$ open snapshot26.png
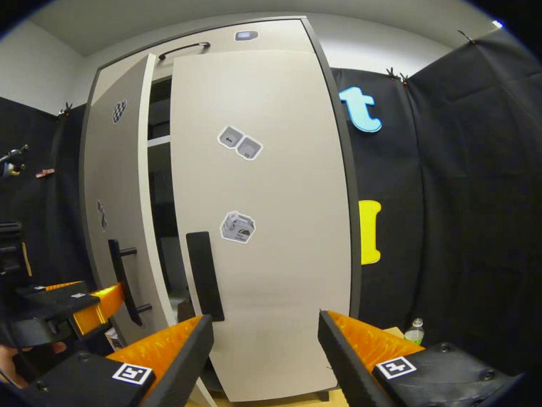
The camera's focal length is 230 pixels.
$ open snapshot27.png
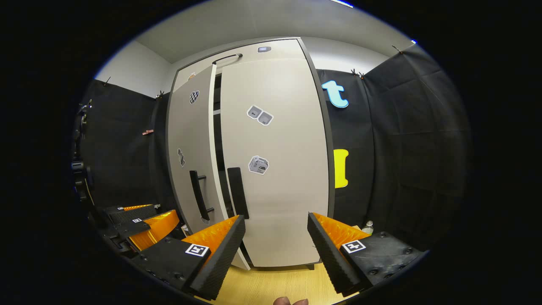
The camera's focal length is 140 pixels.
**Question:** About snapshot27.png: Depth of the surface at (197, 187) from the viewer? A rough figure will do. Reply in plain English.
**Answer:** About 287 mm from the camera.

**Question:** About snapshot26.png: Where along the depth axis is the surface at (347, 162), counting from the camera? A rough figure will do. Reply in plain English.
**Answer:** About 344 mm.

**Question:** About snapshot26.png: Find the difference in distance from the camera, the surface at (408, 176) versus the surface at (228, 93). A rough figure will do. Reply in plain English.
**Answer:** The surface at (408, 176) sits 623 mm further back.

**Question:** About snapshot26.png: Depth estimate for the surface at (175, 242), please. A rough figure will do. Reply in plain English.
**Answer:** Its depth is about 662 mm.

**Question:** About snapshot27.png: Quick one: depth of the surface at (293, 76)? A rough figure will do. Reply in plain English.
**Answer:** Close to 316 mm.

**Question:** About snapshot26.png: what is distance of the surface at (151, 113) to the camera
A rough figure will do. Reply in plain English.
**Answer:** About 532 mm.

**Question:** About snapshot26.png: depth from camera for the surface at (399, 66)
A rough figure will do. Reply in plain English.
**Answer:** Maybe 998 mm.

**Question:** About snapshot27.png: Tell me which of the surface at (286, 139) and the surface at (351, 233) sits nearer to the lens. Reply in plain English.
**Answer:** The closer one is the surface at (351, 233).

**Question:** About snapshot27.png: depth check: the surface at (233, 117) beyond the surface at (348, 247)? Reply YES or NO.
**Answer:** YES

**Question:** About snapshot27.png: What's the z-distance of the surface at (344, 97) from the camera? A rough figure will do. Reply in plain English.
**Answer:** That's 889 mm.

